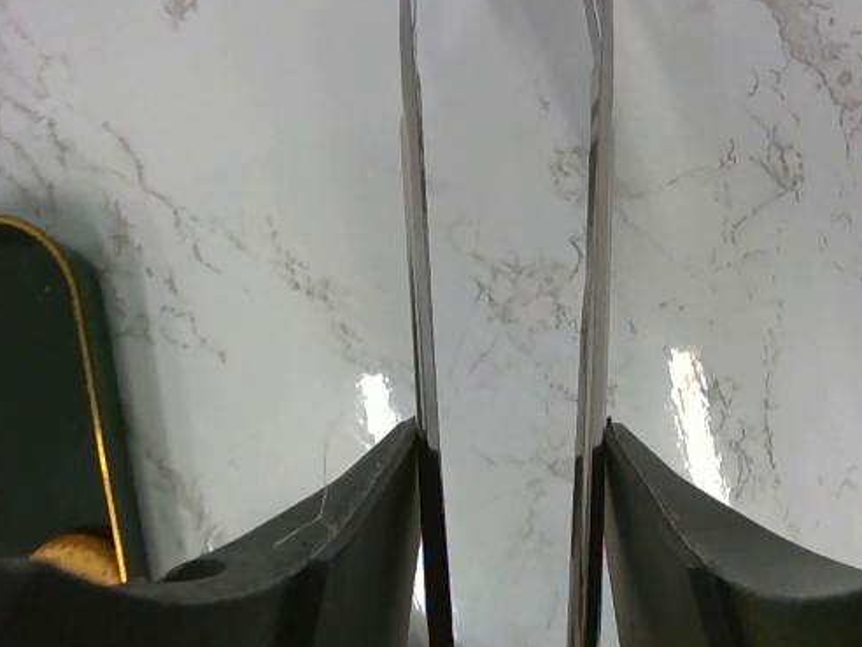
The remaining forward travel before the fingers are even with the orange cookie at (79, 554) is 3 centimetres.
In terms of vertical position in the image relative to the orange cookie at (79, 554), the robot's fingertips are further up.
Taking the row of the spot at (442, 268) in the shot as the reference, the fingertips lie below it.
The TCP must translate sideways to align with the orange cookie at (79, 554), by 17 centimetres to the left.
